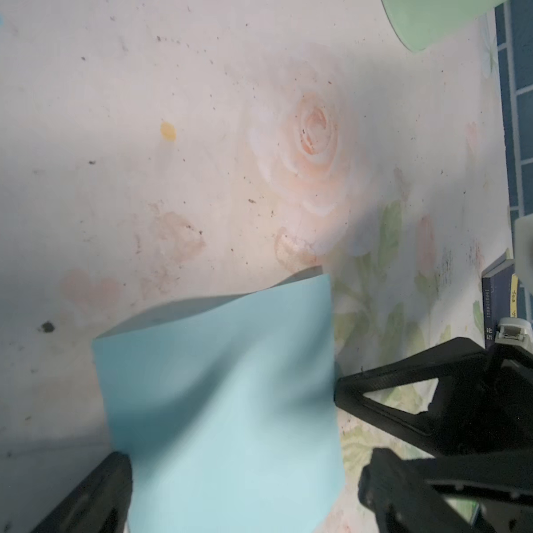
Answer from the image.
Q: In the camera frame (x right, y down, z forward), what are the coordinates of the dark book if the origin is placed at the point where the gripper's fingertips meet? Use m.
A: (0.317, -0.058, 0.281)
